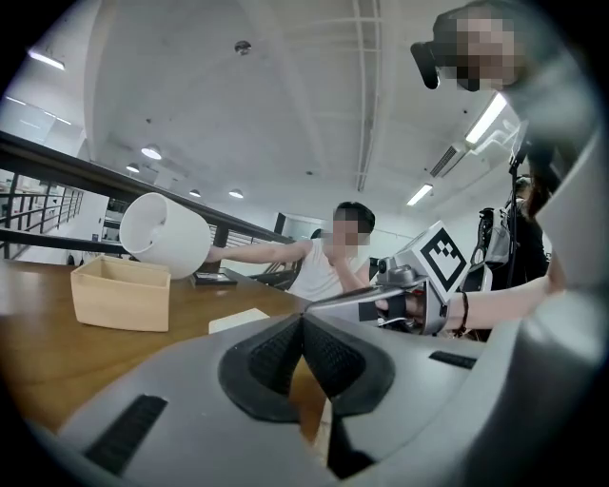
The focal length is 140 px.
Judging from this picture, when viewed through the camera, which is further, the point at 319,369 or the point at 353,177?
the point at 353,177

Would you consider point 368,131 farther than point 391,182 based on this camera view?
No

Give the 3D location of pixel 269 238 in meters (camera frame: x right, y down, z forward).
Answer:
(-0.275, -0.049, 1.183)

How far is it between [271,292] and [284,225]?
509.3cm

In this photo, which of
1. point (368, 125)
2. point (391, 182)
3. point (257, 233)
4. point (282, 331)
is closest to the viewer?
point (282, 331)

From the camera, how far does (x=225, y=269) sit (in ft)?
2.108

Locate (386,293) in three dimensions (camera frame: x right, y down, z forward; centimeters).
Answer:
(8.2, 4.8, 12.5)

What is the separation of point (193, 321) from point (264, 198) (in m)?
5.202

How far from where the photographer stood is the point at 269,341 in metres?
0.072

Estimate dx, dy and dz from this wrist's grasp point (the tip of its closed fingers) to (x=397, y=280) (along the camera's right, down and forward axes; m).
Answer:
(0.095, -0.014, 0.028)

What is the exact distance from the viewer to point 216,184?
16.973ft

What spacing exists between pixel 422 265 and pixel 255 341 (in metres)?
0.148

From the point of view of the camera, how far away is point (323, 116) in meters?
2.135

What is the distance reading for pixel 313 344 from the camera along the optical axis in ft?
0.294

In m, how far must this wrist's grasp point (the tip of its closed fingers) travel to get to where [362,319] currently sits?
0.052

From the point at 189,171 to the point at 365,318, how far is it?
7.016 metres

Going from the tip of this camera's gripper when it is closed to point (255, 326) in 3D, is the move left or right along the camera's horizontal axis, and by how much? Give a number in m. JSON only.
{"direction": "left", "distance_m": 0.038}

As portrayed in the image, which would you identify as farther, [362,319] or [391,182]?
[391,182]

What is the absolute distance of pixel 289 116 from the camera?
2.240 m

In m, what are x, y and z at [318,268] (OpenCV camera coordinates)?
(0.087, 0.138, 0.793)

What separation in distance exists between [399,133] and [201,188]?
6.983 metres

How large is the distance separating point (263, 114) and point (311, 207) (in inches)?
117.24

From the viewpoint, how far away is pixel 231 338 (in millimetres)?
67

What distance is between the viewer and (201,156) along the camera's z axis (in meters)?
3.726

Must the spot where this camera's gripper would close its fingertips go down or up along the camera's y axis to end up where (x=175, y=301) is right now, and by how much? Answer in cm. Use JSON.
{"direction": "down", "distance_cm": 7.4}

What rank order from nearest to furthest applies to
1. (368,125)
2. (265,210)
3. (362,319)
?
(362,319) → (368,125) → (265,210)

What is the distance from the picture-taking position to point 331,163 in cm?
342.4
